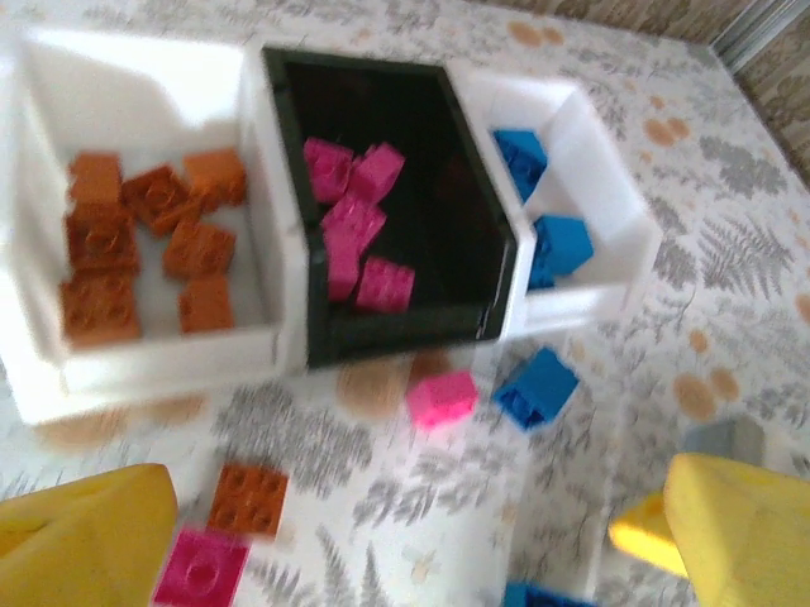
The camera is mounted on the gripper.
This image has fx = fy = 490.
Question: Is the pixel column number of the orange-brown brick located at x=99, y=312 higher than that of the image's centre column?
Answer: no

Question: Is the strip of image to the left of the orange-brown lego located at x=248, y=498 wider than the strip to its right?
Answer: no

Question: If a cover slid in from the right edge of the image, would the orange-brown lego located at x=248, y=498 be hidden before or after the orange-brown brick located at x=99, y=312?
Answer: before

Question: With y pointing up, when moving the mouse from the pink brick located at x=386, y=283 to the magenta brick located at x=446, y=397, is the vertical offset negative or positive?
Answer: negative

